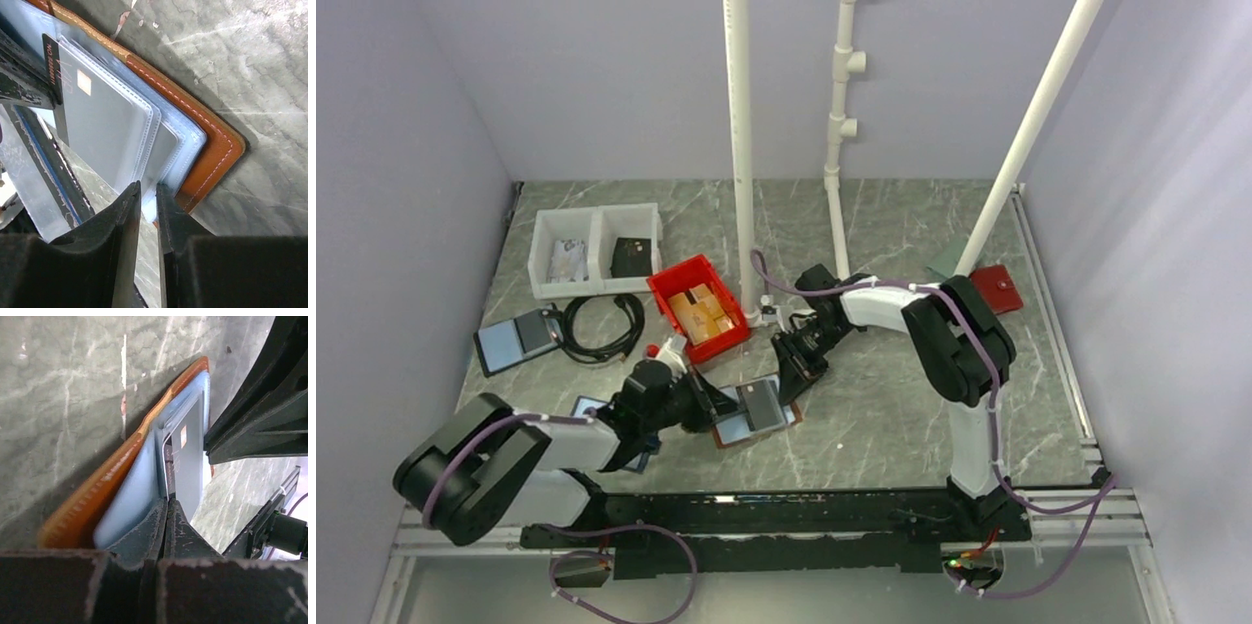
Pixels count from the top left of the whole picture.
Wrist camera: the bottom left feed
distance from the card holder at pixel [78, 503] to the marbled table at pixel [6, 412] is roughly 40 millimetres
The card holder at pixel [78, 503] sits 105 millimetres from the camera.
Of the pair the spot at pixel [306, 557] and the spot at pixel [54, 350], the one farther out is the spot at pixel [306, 557].
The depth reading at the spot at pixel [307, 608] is 28 millimetres.
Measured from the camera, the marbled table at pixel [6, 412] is 100 millimetres away.
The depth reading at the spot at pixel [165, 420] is 142 millimetres.
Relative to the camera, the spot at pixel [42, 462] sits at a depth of 115 millimetres.
